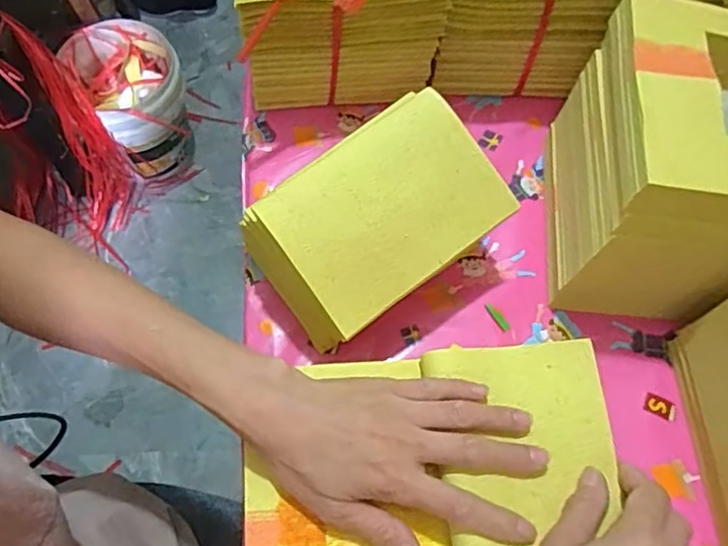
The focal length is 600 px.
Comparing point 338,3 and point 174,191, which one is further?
point 174,191

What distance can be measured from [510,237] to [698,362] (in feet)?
0.54

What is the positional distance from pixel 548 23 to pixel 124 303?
15.39 inches

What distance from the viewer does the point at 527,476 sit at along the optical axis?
0.38 meters

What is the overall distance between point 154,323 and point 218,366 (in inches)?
1.88

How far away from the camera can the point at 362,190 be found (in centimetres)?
42.2

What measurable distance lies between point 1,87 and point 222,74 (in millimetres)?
543

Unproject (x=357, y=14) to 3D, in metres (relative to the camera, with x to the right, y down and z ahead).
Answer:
(-0.006, -0.200, 0.462)

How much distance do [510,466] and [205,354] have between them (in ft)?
0.64

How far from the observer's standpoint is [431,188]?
1.428 feet

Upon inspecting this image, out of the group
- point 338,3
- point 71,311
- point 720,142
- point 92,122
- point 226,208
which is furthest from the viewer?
point 226,208

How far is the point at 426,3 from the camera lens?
46.2cm

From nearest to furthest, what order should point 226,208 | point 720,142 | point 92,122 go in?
point 720,142 < point 92,122 < point 226,208

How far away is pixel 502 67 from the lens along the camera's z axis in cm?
54.4

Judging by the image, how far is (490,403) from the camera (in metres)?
0.39

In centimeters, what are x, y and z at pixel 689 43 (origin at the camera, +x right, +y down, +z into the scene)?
(21.7, -15.4, 42.0)

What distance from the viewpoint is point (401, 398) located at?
378 millimetres

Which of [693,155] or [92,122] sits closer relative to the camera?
[693,155]

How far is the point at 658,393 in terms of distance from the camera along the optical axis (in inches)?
19.10

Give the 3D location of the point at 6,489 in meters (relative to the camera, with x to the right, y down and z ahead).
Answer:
(-0.197, 0.119, 0.320)

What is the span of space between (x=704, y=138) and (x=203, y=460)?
1.01 m

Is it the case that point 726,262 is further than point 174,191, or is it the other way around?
point 174,191

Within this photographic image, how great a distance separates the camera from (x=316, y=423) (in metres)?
0.35
